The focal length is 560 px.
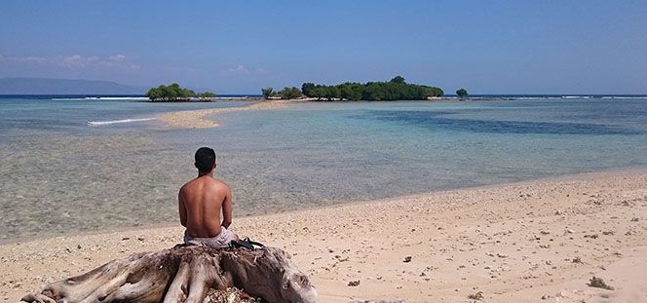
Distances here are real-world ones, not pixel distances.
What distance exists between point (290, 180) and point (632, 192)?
8.41 meters

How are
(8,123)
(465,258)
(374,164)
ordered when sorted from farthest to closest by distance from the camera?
(8,123), (374,164), (465,258)

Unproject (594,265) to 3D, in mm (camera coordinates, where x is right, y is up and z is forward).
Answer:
(3307, -1390, 6940)

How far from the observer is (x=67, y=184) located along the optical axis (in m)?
14.7

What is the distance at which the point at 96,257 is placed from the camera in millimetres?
7984

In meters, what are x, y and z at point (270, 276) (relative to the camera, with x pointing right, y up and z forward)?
(-0.46, -1.07, 4.85)

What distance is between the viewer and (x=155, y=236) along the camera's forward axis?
930 centimetres

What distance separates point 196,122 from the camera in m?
43.0

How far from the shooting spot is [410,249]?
808 cm

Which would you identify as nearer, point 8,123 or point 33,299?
point 33,299

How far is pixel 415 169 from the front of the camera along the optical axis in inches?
730

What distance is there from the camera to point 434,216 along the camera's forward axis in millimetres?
10538

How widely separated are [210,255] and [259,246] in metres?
0.46

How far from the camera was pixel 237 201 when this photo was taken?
13031 mm

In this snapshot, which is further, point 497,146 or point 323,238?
point 497,146

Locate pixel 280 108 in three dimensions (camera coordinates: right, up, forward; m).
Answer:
(-5.91, 5.84, 76.63)

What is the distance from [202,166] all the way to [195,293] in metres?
1.17

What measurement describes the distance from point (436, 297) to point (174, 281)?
273 centimetres

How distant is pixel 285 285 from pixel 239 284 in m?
0.58

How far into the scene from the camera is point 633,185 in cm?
1400

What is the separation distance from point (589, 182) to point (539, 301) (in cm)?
1032

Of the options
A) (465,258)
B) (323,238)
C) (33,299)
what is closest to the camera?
(33,299)

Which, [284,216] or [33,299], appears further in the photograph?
[284,216]
